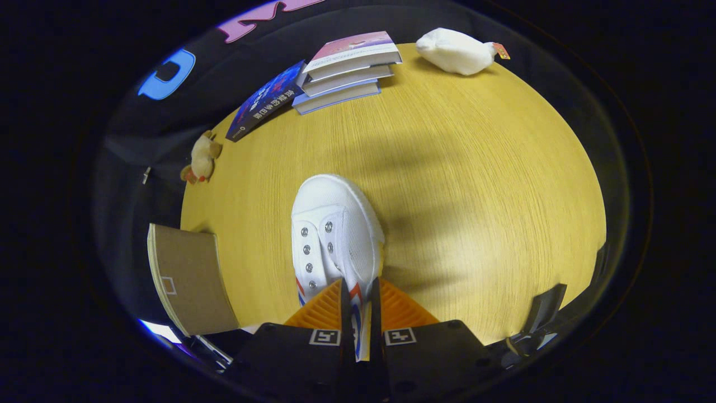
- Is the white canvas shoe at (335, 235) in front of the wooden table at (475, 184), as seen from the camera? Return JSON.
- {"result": true}
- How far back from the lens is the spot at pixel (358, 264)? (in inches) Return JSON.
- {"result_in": 5.3}
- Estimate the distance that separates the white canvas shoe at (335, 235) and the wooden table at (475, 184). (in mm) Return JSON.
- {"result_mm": 162}
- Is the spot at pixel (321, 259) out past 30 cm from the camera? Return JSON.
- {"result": false}
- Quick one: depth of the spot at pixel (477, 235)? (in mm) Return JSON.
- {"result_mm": 166}
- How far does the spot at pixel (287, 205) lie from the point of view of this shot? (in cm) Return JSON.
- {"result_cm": 25.9}
